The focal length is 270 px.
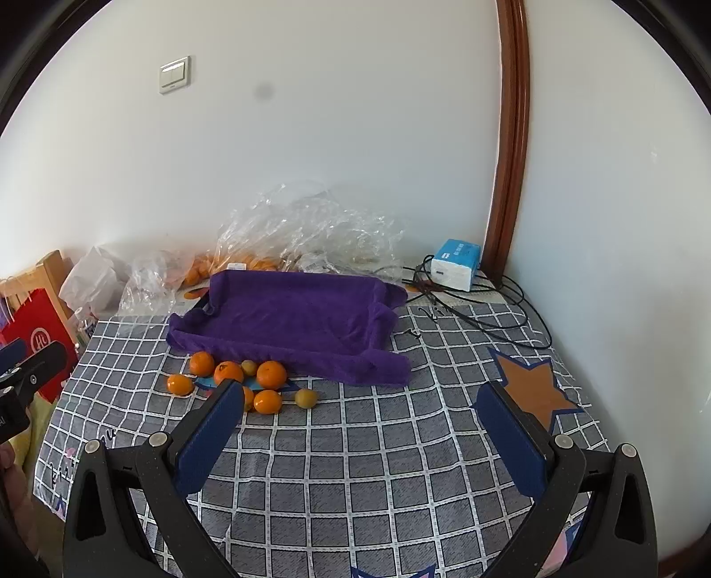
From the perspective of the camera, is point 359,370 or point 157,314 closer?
point 359,370

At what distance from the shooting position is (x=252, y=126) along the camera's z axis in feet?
1.58

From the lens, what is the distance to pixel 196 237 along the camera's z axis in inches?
23.78

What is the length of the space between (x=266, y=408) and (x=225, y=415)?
24.1 centimetres

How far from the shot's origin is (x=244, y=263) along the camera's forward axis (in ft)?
1.80

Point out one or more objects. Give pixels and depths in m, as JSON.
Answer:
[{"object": "blue-white box", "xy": [456, 265], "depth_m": 0.527}, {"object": "purple towel", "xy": [293, 316], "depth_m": 0.467}, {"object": "oranges", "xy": [271, 375], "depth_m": 0.336}]

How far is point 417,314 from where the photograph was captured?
0.48 m

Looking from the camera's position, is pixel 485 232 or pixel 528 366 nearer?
pixel 528 366

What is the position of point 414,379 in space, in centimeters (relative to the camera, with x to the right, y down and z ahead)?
(7.3, 10.5, 35.9)

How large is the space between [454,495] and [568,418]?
21.4 centimetres

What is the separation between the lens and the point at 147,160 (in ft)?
1.54

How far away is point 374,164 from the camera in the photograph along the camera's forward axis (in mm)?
560

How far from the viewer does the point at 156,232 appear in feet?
1.89

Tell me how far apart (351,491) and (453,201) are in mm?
635

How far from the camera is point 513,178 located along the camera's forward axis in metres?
0.54

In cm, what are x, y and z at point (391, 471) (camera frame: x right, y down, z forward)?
(3.3, 18.1, 25.3)

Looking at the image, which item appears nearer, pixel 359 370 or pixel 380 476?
pixel 380 476

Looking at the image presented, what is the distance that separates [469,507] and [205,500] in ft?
0.92
